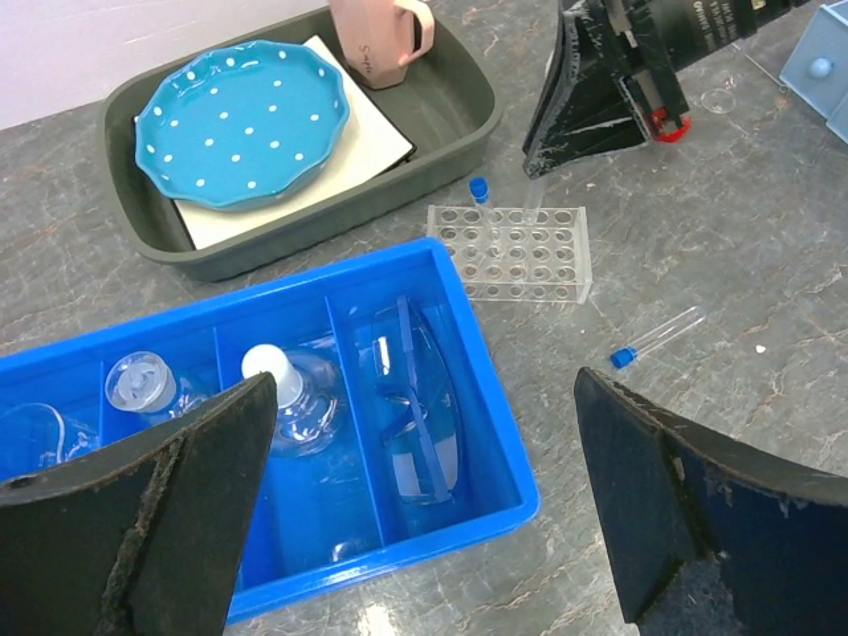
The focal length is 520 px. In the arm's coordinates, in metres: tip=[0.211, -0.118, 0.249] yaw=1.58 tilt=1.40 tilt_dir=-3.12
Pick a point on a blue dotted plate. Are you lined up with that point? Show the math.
Blue dotted plate: at (243, 126)
Where the gripper would land, going straight down: (453, 519)
Error right in the image ~ -0.188 m
Error up in the image ~ 0.339 m
Image right, in the arm's axes = (cos(yaw), sin(yaw)) = (cos(1.58), sin(1.58)) = (-0.009, 1.000)
Image up, in the arm's axes = (-sin(yaw), cos(yaw)) = (-1.000, -0.009)
Move = error right * image right + error up * image up = -0.188 * (-0.009, 1.000) + 0.339 * (-1.000, -0.009) = (-0.337, -0.191) m
Target = tip + move = (0.211, -0.118) + (-0.337, -0.191) = (-0.126, -0.309) m
Length of the move = sqrt((-0.337)**2 + (-0.191)**2) = 0.387 m
Lined up (within 0.02 m)? 0.387 >= 0.02, so no
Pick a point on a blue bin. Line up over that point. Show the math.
Blue bin: at (334, 526)
Where the gripper would land, going straight down: (453, 519)
Error right in the image ~ -0.082 m
Error up in the image ~ -0.004 m
Image right, in the arm's axes = (cos(yaw), sin(yaw)) = (cos(1.58), sin(1.58)) = (-0.009, 1.000)
Image up, in the arm's axes = (-sin(yaw), cos(yaw)) = (-1.000, -0.009)
Move = error right * image right + error up * image up = -0.082 * (-0.009, 1.000) + (-0.004) * (-1.000, -0.009) = (0.005, -0.082) m
Target = tip + move = (0.211, -0.118) + (0.005, -0.082) = (0.216, -0.200) m
Length of the move = sqrt(0.005**2 + (-0.082)**2) = 0.082 m
Lined up before moving (within 0.02 m)? 0.082 >= 0.02, so no
